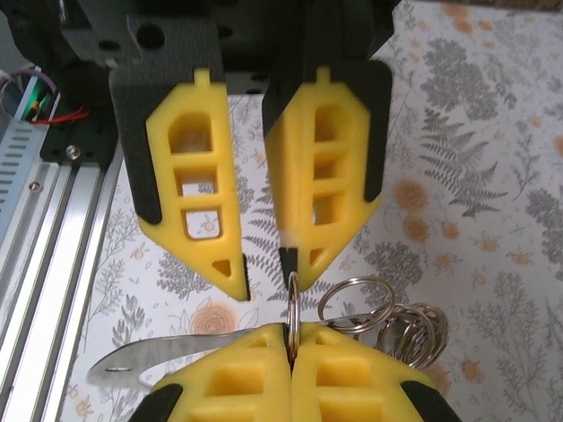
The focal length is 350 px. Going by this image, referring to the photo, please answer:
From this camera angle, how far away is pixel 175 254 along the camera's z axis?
0.092 meters

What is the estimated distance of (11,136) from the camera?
0.384 metres

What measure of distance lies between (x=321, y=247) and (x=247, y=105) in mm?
360

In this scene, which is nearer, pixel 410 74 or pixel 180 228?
pixel 180 228

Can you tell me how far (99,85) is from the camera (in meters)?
0.372

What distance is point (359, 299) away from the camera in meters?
0.338

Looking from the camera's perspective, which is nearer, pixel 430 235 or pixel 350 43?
pixel 350 43

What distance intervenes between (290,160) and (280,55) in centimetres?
3.4

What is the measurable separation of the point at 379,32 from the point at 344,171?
0.054 meters

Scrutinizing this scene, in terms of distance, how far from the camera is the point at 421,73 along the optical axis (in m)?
0.480

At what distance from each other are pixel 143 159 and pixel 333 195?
0.054m

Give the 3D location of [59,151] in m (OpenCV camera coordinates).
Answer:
(-0.236, -0.063, 0.371)

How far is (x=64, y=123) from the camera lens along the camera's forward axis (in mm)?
381

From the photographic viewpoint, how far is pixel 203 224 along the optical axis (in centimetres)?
35.9

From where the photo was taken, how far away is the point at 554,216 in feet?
1.301

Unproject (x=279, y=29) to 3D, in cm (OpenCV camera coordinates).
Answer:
(-0.1, -5.1, 9.7)

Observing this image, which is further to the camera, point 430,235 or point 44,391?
point 430,235
